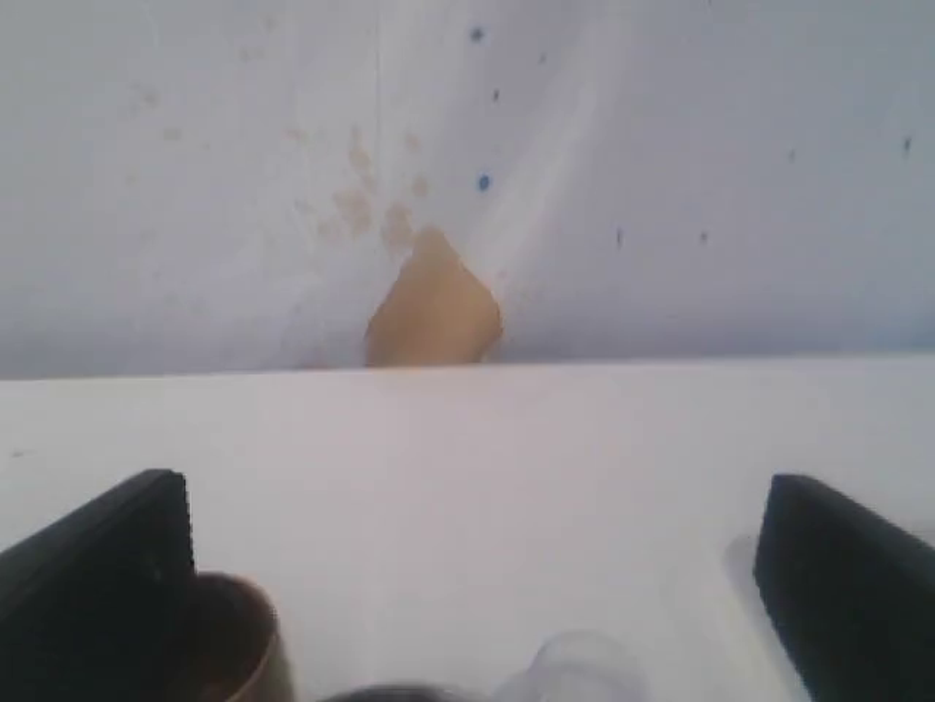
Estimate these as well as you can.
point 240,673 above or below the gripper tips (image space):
Below
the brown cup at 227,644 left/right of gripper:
Left
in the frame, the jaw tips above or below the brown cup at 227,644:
Above
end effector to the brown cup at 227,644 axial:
4.2 inches
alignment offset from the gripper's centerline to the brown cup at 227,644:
3.5 inches left / 5.2 inches down
